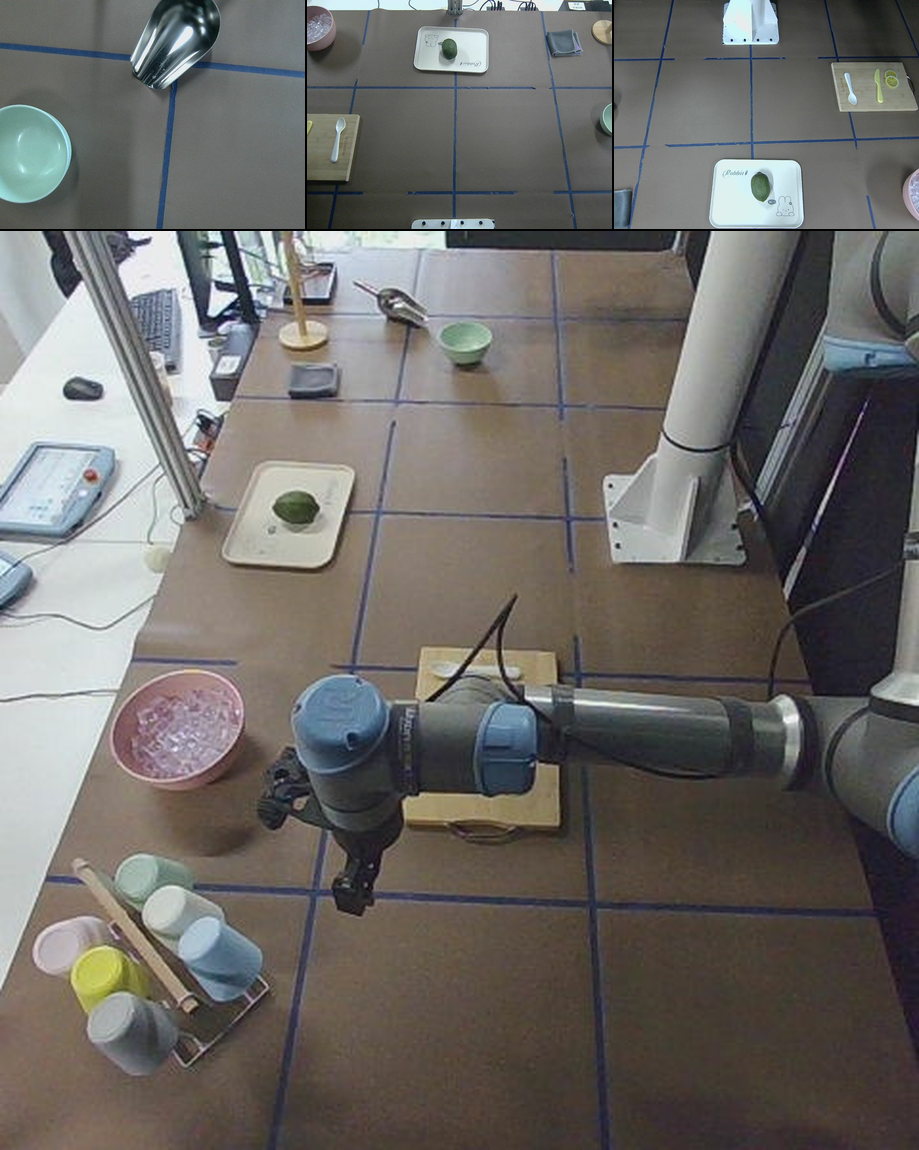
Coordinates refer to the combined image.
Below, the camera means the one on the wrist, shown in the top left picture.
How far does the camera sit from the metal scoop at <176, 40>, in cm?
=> I'd say 32.0 cm.
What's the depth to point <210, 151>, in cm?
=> Depth: 35.3 cm.
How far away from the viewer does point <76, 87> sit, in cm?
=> Somewhere near 35.5 cm.
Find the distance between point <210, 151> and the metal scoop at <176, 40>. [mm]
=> I get 180 mm.
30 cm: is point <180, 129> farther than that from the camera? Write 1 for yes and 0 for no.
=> 1
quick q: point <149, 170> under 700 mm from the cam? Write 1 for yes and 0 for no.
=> 1
